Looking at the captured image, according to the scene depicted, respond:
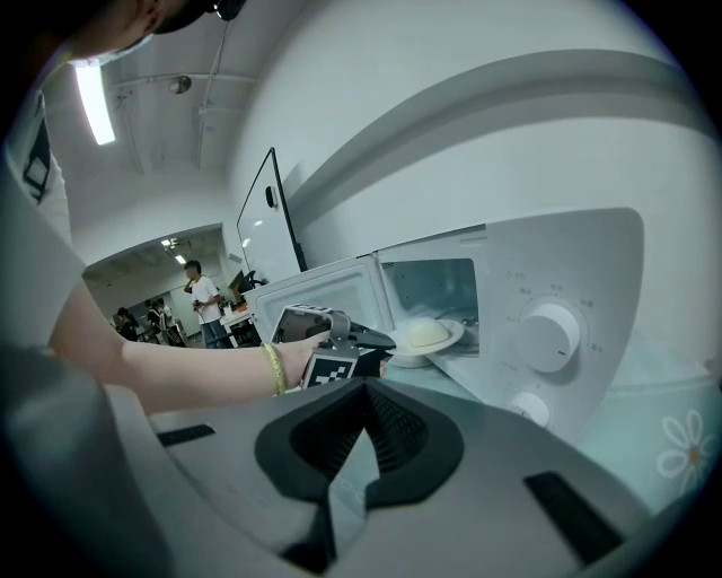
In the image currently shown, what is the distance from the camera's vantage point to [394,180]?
0.666 meters

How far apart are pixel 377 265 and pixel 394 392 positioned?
365mm

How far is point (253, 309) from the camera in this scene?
1.295 ft

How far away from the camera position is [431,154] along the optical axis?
1.734ft

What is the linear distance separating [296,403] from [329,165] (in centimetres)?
95.1

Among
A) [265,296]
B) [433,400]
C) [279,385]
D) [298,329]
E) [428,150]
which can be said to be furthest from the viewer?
[428,150]

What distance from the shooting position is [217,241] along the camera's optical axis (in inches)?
146.47

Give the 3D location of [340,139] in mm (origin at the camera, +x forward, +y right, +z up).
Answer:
(595, -101, 658)

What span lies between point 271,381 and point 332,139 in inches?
35.84

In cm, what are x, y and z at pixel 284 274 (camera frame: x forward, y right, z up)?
(99.3, -48.3, 9.8)

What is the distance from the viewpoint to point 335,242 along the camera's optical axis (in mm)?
1037

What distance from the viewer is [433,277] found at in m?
0.493

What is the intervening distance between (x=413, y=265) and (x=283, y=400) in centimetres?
44.2

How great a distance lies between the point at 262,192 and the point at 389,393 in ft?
4.061

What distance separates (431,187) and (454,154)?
15.4cm

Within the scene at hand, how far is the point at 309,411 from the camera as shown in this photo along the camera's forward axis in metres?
0.066

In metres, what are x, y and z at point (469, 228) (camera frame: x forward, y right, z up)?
(0.150, 0.107, 0.063)

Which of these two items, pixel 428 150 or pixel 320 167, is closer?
pixel 428 150

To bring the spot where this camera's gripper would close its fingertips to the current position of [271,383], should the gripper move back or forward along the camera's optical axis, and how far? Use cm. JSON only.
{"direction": "forward", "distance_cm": 4.9}

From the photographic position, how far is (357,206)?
84.1 cm

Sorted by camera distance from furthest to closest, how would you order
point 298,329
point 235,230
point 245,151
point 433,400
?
point 235,230 → point 245,151 → point 298,329 → point 433,400

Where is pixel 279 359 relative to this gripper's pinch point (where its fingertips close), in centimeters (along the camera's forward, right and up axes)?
(6.1, -8.5, -2.2)

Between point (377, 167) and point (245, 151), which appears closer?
point (377, 167)

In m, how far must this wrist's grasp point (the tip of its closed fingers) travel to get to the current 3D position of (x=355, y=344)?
0.141

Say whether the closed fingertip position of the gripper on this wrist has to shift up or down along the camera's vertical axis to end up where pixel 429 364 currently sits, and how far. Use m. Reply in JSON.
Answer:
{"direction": "down", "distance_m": 0.105}

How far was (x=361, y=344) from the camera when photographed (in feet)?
0.824

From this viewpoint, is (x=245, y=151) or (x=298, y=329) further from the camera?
(x=245, y=151)
